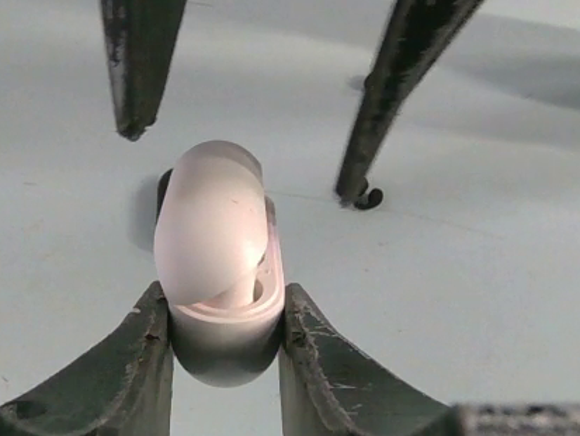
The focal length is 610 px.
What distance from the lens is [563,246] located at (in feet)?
1.556

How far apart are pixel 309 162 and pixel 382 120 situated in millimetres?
365

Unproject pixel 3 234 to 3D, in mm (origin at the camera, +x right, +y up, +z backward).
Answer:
(-219, -12, -443)

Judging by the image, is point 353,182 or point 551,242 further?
point 551,242

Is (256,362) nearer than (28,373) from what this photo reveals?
Yes

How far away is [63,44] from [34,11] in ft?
0.181

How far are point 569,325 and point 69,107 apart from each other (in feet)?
1.401

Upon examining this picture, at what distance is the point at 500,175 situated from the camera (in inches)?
19.78

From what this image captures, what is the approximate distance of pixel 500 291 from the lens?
17.82 inches

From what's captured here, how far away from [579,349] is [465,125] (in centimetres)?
19.8

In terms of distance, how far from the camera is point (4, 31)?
0.542 metres

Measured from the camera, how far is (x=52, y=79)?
0.518 metres

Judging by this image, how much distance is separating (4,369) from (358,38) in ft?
1.337

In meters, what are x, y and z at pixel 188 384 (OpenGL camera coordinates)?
(-0.069, -0.112, -0.402)

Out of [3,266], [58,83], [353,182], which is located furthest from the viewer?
[58,83]

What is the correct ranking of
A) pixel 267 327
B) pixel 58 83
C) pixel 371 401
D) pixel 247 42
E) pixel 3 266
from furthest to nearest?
1. pixel 247 42
2. pixel 58 83
3. pixel 3 266
4. pixel 267 327
5. pixel 371 401

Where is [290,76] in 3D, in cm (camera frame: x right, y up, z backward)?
(-0.2, 12.4, -53.6)

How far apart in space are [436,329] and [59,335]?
26.4 centimetres

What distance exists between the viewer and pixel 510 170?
19.89 inches

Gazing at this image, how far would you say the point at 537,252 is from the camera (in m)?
0.471

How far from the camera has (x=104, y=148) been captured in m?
0.487

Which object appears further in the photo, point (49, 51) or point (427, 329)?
point (49, 51)

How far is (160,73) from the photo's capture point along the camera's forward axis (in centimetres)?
15.1
